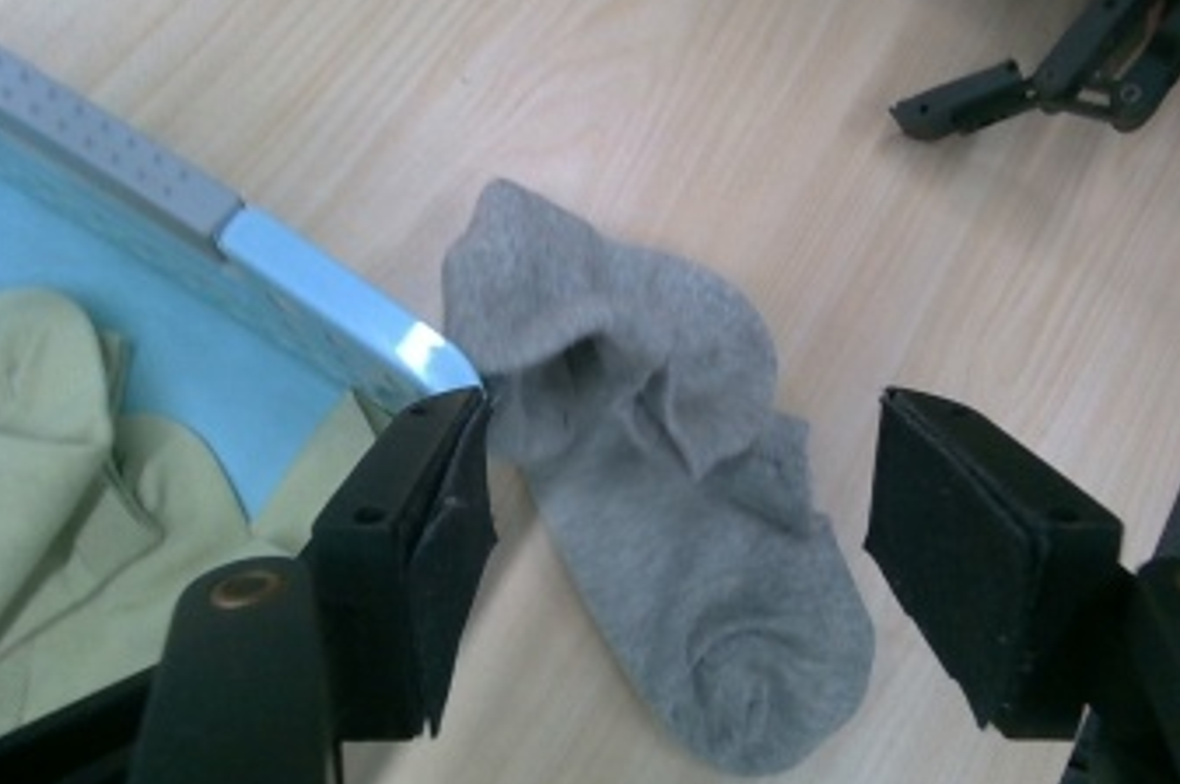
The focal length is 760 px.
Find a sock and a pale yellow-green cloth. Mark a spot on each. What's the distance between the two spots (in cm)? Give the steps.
Sock: pixel (663, 484), depth ≈ 22.3 cm
Pale yellow-green cloth: pixel (26, 502), depth ≈ 18.7 cm
Gap across the image ≈ 16.0 cm
Depth gap = 22.3 - 18.7 = 3.6 cm
Total distance = √(gap across the image² + depth gap²) = √(16.0² + 3.6²) = 16.4 cm
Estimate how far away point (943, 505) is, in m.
0.085
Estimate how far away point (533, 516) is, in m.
0.228
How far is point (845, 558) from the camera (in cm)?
24.0
